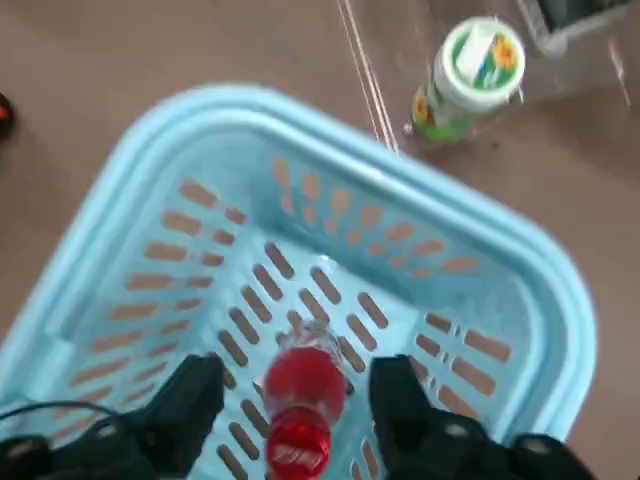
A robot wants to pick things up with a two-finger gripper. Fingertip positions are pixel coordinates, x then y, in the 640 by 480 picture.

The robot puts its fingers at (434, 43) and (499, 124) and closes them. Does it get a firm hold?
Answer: Yes

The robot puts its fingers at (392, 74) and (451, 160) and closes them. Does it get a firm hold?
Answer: No

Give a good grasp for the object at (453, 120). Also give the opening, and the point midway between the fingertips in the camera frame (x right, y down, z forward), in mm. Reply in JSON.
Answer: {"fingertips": [[421, 51], [511, 116]], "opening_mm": 78, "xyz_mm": [101, -114, 272]}

